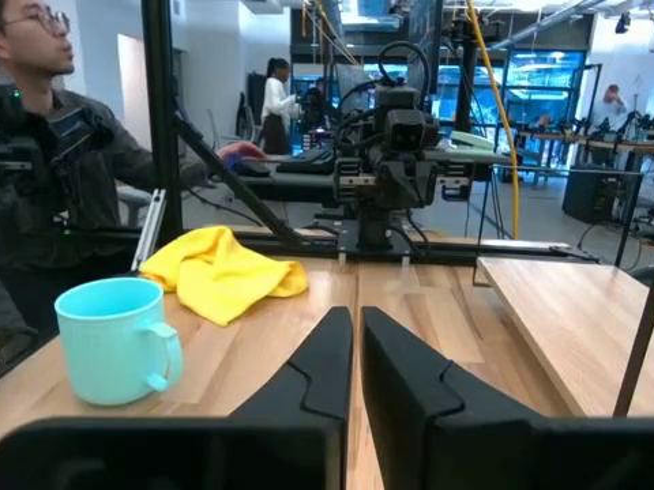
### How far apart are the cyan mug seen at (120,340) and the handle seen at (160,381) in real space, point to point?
4.8 cm.

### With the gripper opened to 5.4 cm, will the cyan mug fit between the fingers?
No.

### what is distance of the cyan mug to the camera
35.1 cm.

